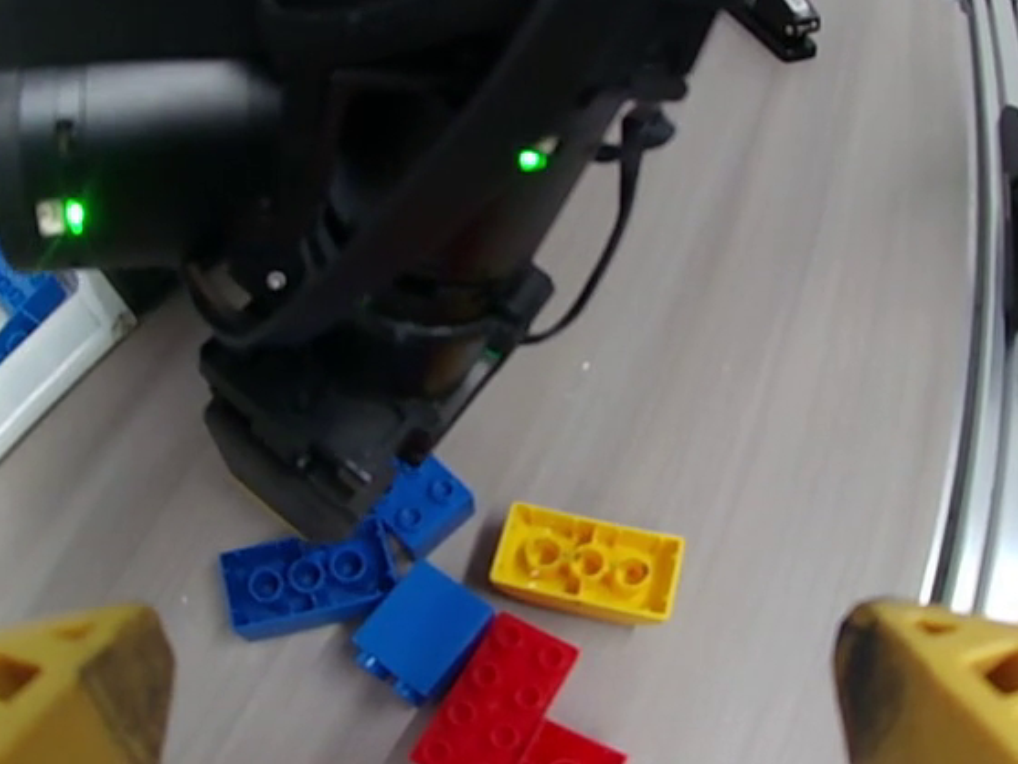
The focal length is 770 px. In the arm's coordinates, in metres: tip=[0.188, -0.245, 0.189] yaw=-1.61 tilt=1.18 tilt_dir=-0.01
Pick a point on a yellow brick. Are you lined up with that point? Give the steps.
Yellow brick: pixel (591, 562)
Where the gripper would land if lowered vertically: (518, 754)
Error right in the image ≈ 0.027 m
Error up in the image ≈ 0.072 m
Image right, in the arm's axes = (cos(yaw), sin(yaw)) = (cos(-1.61), sin(-1.61)) = (-0.039, -0.999)
Image up, in the arm's axes = (-sin(yaw), cos(yaw)) = (0.999, -0.039)
Move = error right × image right + error up × image up = 0.027 × (-0.039, -0.999) + 0.072 × (0.999, -0.039) = (0.071, -0.030) m
Target = tip + move = (0.188, -0.245) + (0.071, -0.030) = (0.259, -0.275) m
Distance to move = √(0.071² + (-0.030)²) = 0.077 m
Lined up (within 0.02 m)? 0.077 ≥ 0.02, so no
